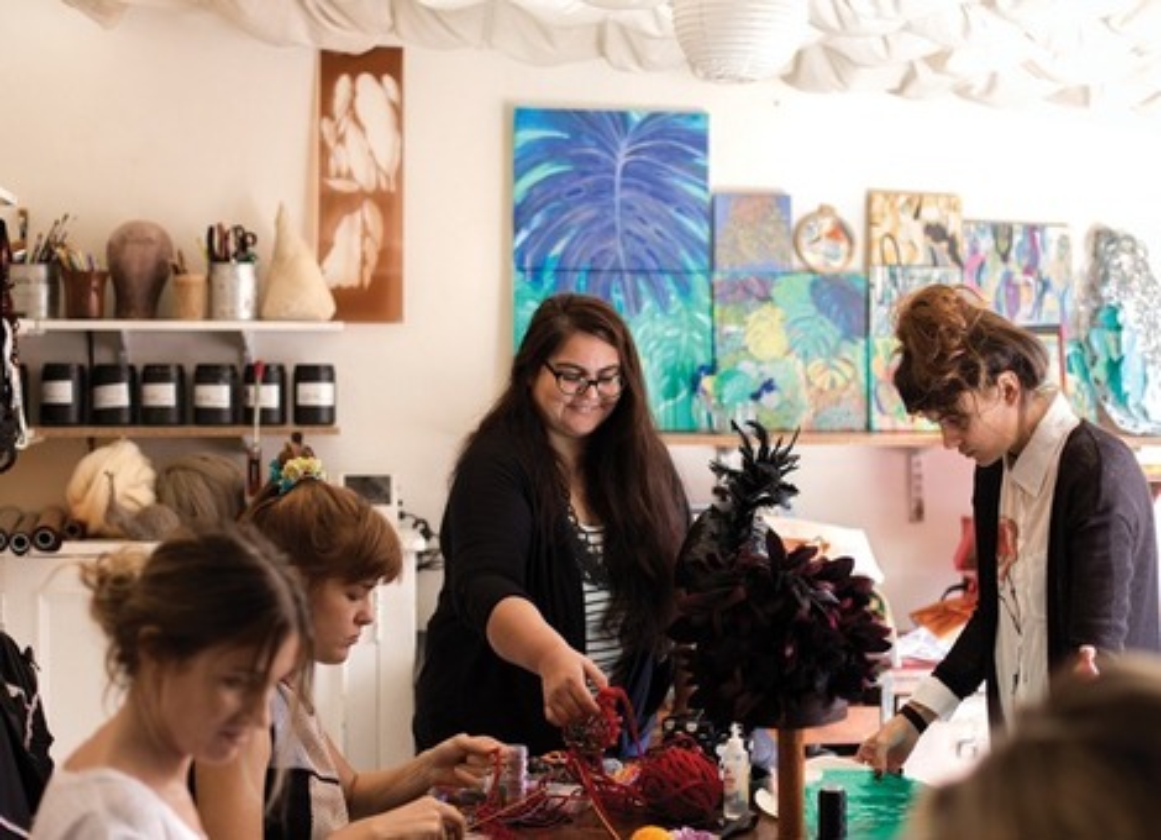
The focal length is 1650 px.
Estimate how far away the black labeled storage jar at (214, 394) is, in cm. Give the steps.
Endpoints: (214, 363), (214, 425)
Physical size: about 18.2 cm
Size in pixels = 425 - 363 = 62 px
Depth = focal length * physical size / size in pixels = 1650 * 18.2 / 62 = 484.4 cm
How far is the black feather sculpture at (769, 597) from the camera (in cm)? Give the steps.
Endpoints: (758, 421), (758, 728)
Physical size: about 39.3 cm
Size in pixels = 728 - 421 = 307 px
Depth = focal length * physical size / size in pixels = 1650 * 39.3 / 307 = 211.2 cm
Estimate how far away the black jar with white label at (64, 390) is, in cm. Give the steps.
Endpoints: (61, 362), (61, 426)
Physical size: about 18.5 cm
Size in pixels = 426 - 362 = 64 px
Depth = focal length * physical size / size in pixels = 1650 * 18.5 / 64 = 477.0 cm
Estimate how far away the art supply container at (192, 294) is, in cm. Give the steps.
Endpoints: (189, 272), (189, 320)
Physical size: about 14.1 cm
Size in pixels = 320 - 272 = 48 px
Depth = focal length * physical size / size in pixels = 1650 * 14.1 / 48 = 484.7 cm
